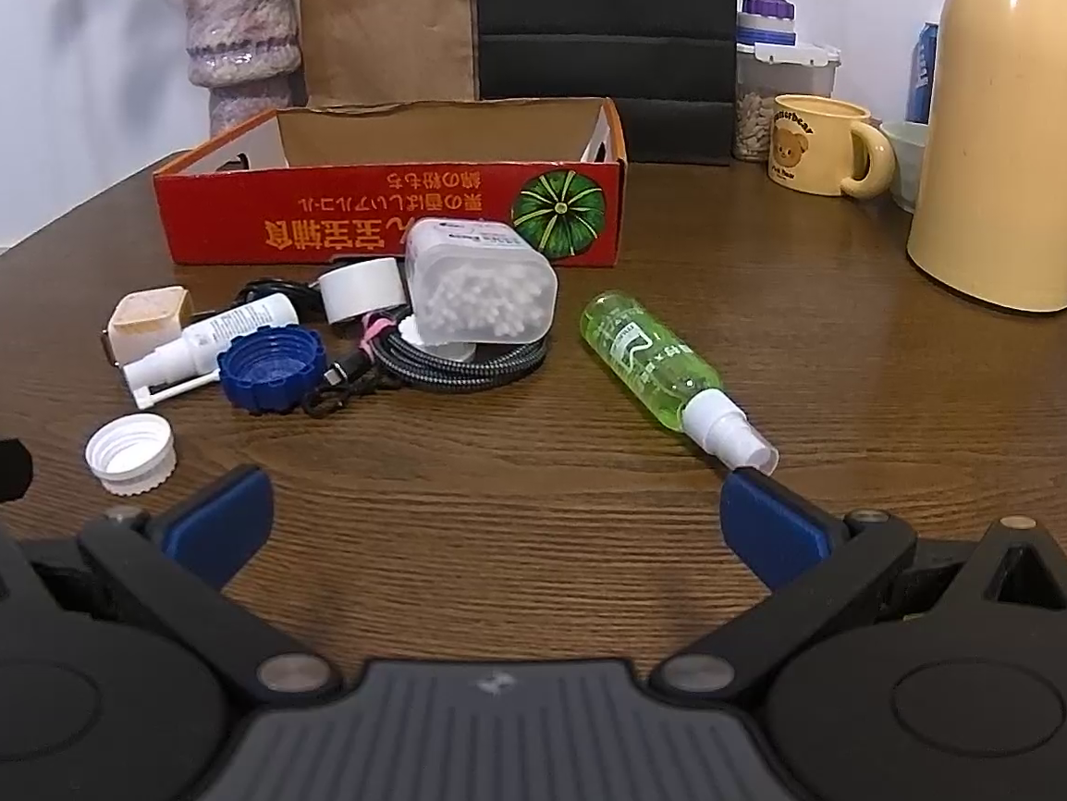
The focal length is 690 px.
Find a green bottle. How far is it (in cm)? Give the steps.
Location: (684, 394)
Edges: (652, 415), (705, 362)
Span in the image = sqrt((705 - 652)^2 + (415 - 362)^2) = 75 px
Real span: about 3.1 cm
Distance from the camera = focal length * real span / span in the image = 690 * 3.1 / 75 = 28.5 cm
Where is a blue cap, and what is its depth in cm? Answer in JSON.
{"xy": [268, 369], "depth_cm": 31.6}
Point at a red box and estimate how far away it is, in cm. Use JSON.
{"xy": [294, 186], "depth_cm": 43.2}
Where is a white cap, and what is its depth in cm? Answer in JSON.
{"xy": [129, 452], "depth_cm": 25.9}
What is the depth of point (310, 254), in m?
0.458
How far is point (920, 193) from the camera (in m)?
0.427
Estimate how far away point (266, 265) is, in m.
0.466
